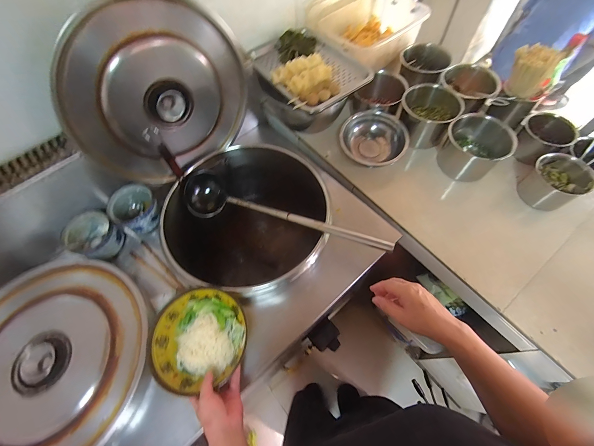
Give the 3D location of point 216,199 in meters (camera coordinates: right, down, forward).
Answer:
(-0.257, -0.074, 0.860)

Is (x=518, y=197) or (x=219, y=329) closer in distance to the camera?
(x=219, y=329)

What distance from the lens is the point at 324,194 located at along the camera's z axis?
2.507ft

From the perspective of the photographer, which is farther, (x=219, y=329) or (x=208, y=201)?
(x=208, y=201)

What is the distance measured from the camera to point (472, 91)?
3.118ft

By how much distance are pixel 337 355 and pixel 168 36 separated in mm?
1399

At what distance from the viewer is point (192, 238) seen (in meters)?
0.808

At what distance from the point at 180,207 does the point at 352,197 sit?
51.8cm

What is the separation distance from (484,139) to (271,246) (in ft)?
2.616

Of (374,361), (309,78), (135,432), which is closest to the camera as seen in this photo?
(135,432)

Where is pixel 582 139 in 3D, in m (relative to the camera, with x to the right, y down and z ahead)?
(0.819, -0.240, 0.774)

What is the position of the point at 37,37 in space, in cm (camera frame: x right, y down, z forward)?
(-62.1, -44.3, 64.4)

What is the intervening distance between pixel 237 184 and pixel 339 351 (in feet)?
3.117

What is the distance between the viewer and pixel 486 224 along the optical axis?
0.785m

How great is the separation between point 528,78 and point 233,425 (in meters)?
1.058

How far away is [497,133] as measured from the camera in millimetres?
798

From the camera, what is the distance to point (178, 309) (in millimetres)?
623

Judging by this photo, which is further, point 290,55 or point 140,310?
point 290,55

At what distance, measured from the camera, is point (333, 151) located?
1.060 meters

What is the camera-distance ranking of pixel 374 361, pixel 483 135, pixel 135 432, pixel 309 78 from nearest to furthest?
pixel 135 432 < pixel 309 78 < pixel 483 135 < pixel 374 361

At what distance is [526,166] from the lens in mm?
840

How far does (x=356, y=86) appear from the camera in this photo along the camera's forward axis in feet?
2.623

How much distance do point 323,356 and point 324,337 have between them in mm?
324
